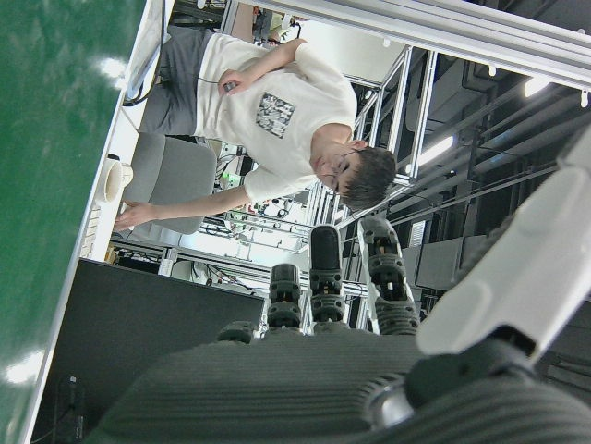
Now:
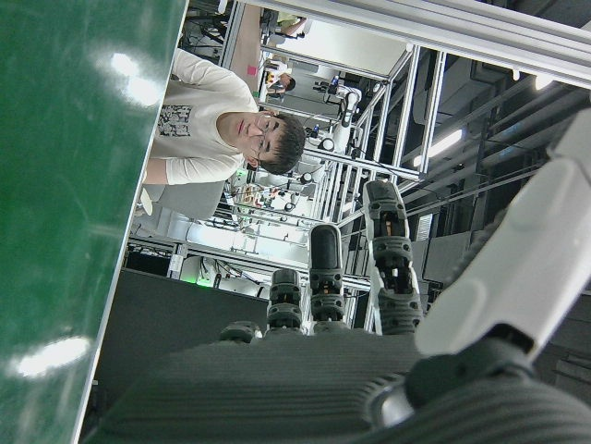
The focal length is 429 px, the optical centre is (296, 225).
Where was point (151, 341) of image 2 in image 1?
[133, 338]
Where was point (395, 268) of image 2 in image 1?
moved
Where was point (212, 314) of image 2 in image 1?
[194, 311]
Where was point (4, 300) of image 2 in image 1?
out of view
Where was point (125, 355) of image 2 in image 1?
[106, 353]
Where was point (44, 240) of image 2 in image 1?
out of view
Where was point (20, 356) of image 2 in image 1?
out of view
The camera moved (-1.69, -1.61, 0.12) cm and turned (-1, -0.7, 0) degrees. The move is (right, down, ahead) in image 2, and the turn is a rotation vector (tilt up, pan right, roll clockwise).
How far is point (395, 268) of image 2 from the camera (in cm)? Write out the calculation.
In image 1: it moved, so can't triangulate
Depth ~ 20.6 cm
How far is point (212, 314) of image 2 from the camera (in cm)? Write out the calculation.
In image 1: (194, 311)
Lens distortion: small
Corrected for the turn = (194, 311) rotated by (1, 0.7, 0) degrees = (200, 303)
Disparity in x = 200 - 212 = -12 px
Pixels from centre = 200 - 296 = -96 px
Depth = (focal length * move right - pixels from centre * move ahead) / disparity = (429 * (-1.69) - (-96) * 0.12) / (-12) = (-725.01 - (-11.52)) / (-12) = -713.49 / (-12) = 59.5 cm
